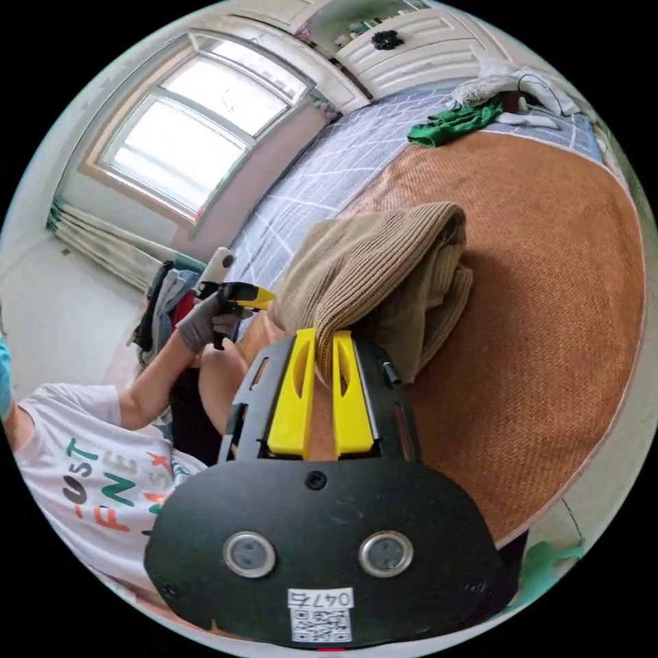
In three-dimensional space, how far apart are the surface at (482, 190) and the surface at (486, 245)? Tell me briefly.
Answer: The vector from the surface at (482, 190) to the surface at (486, 245) has a length of 13.3cm.
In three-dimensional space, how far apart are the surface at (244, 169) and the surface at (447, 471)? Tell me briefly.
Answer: The vector from the surface at (244, 169) to the surface at (447, 471) has a length of 238.9cm.
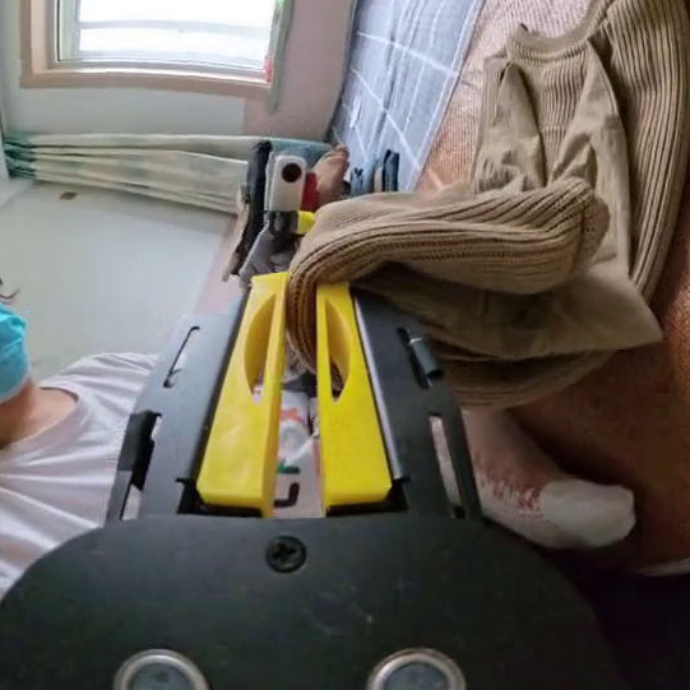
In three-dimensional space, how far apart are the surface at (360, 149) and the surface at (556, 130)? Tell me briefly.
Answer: The vector from the surface at (360, 149) to the surface at (556, 130) has a length of 108.1cm.
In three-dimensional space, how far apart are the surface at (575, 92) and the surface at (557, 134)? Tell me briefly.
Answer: The vector from the surface at (575, 92) to the surface at (557, 134) has a length of 4.4cm.
